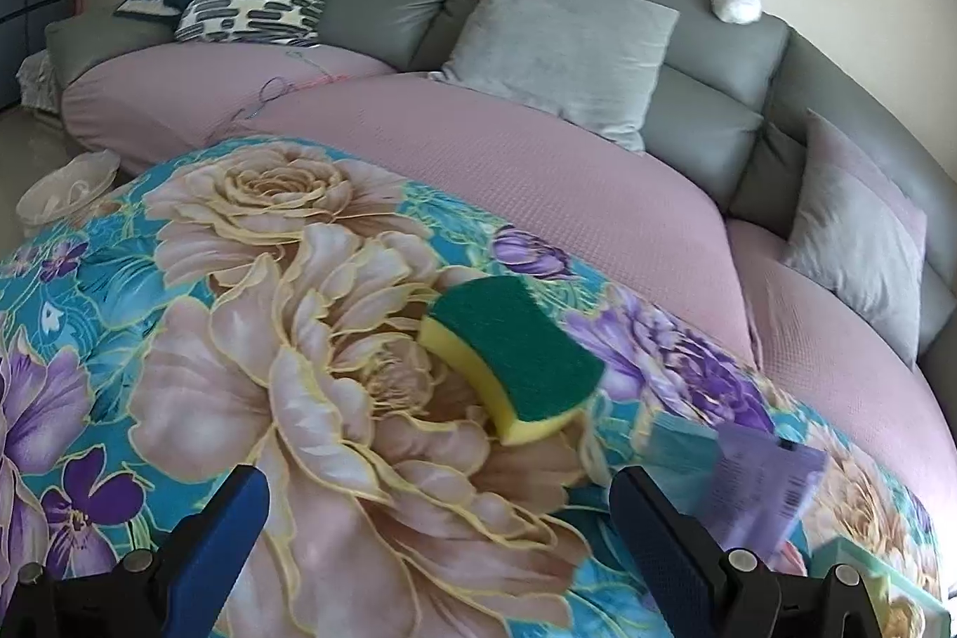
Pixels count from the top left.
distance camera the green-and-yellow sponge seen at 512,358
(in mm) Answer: 222 mm.
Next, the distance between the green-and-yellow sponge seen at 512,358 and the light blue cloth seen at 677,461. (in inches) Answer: 4.1 in.
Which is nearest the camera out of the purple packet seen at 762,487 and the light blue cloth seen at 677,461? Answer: The purple packet.
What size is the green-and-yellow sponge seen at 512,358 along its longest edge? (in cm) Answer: 9.9 cm.
